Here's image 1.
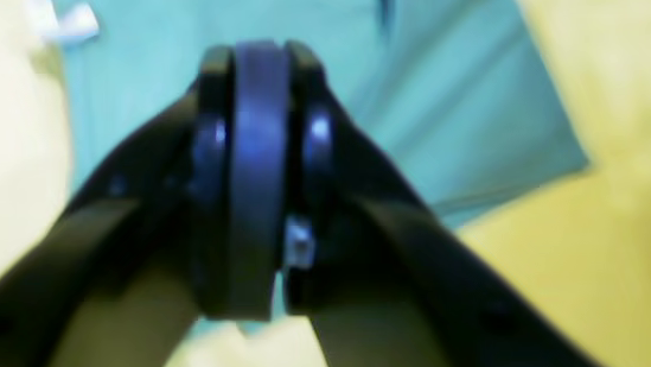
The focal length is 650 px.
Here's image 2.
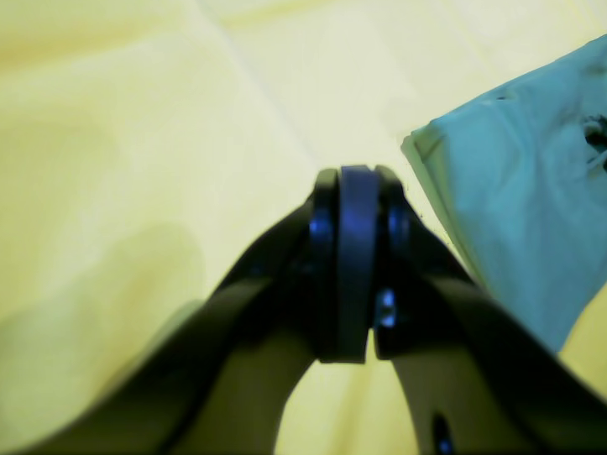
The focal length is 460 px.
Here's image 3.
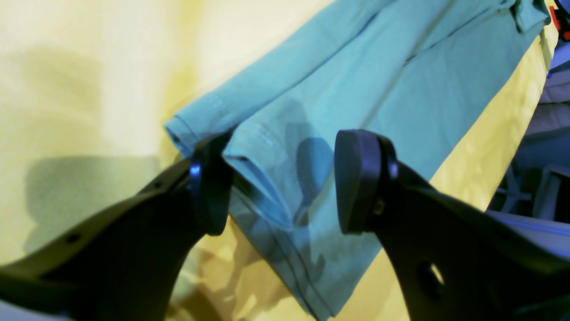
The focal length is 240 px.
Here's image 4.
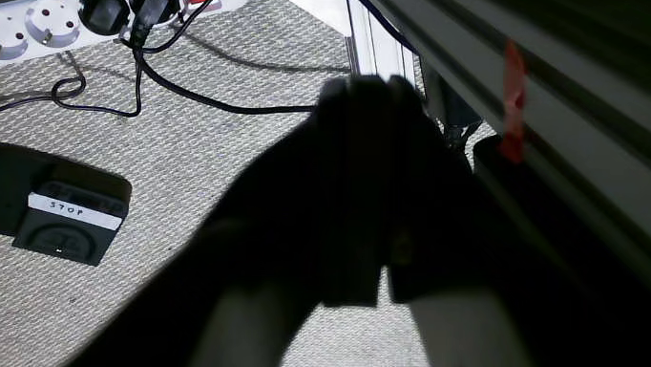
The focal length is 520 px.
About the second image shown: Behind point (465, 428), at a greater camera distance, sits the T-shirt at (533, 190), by twenty-seven centimetres.
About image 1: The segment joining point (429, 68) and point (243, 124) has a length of twenty-two centimetres.
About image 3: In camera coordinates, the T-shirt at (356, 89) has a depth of seventeen centimetres.
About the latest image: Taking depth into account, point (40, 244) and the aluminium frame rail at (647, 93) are sixty-seven centimetres apart.
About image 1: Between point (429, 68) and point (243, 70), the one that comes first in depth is point (243, 70).
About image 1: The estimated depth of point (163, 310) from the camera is nine centimetres.
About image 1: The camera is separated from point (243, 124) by ten centimetres.
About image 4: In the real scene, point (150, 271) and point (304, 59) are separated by thirty-six centimetres, point to point.
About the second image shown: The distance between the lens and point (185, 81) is twenty-four centimetres.
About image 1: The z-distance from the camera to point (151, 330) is nine centimetres.
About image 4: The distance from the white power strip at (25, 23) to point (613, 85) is forty-six centimetres.
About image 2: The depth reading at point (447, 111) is thirty-two centimetres.
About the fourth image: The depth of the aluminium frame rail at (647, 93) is thirteen centimetres.
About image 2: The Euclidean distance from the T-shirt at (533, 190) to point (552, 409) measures thirty-two centimetres.
